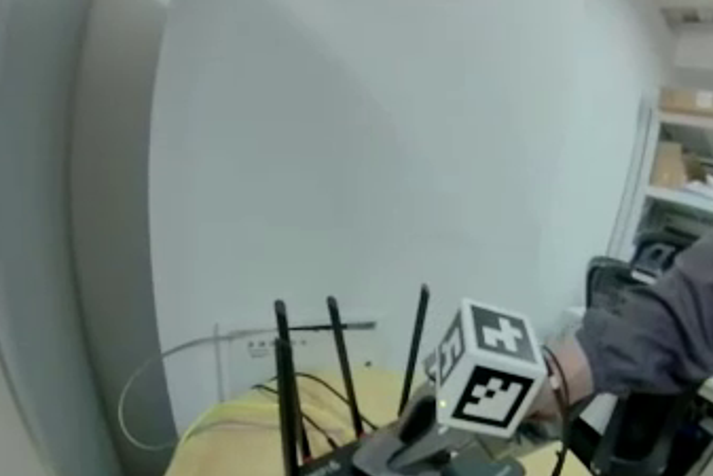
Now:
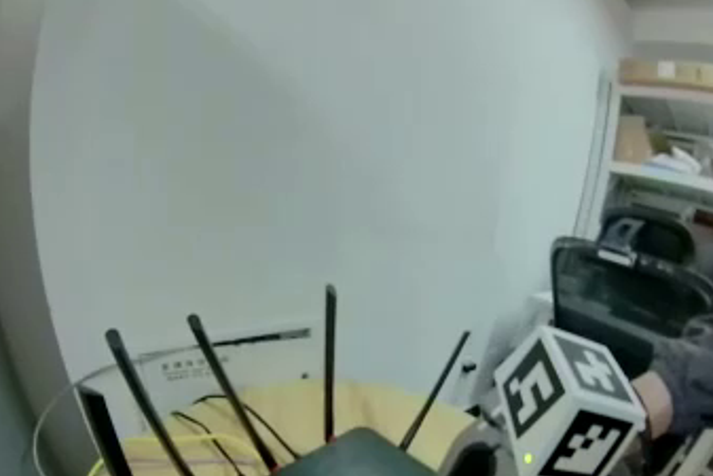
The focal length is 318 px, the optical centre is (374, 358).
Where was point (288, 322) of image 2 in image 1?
[356, 315]
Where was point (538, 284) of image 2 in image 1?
[572, 299]
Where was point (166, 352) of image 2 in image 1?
[252, 331]
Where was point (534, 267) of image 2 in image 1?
[570, 283]
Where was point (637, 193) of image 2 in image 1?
[671, 217]
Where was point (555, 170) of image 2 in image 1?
[594, 191]
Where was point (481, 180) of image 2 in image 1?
[531, 201]
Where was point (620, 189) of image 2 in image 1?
[655, 213]
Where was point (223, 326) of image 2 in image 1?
[304, 313]
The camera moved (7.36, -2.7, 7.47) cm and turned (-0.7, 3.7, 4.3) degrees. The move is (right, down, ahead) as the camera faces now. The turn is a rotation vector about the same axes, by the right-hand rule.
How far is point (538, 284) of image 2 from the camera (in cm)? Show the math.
Match in image 1: (572, 299)
Lens distortion: too large to triangulate
Depth ≈ 140.7 cm
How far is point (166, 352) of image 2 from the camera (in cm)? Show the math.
Match in image 1: (252, 331)
Lens distortion: too large to triangulate
Depth ≈ 43.7 cm
